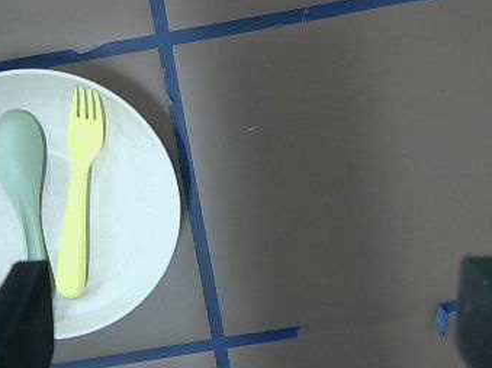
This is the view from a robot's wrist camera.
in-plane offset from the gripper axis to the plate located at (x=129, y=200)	Left by 7.4 cm and down by 9.6 cm
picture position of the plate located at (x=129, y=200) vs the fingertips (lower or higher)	Higher
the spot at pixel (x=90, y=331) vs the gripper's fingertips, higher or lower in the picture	Lower
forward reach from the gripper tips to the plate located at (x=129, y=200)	32.3 cm
